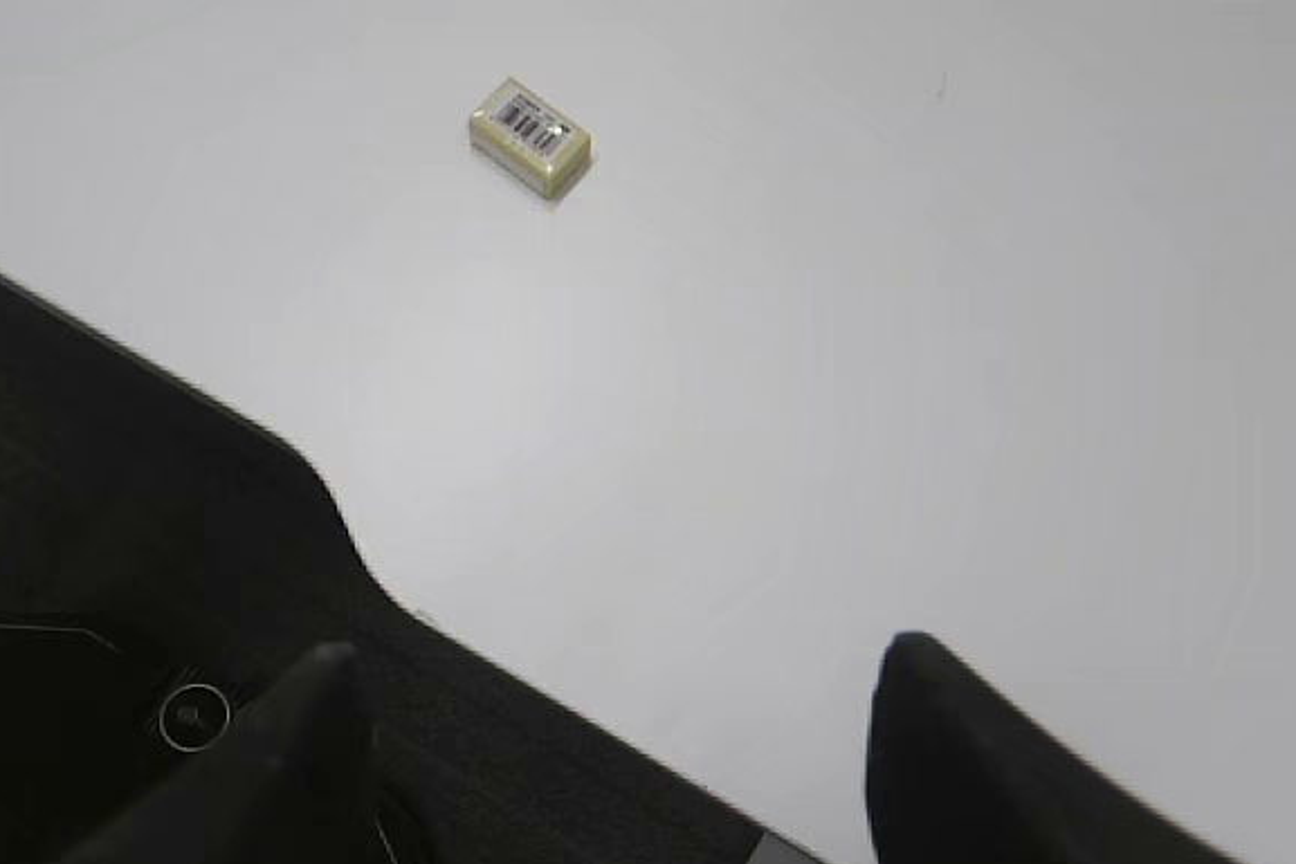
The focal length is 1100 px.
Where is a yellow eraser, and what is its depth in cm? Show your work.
Location: (533, 140)
Edge pixels: (484, 103), (578, 173)
Size in the image = √((578 - 484)² + (173 - 103)²) = 117 px
Actual size ≈ 3.4 cm
Distance from the camera = focal length × actual size / size in the image = 1100 × 3.4 / 117 = 32.0 cm
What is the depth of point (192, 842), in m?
0.080
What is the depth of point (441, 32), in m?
0.349
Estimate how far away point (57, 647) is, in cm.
80.2
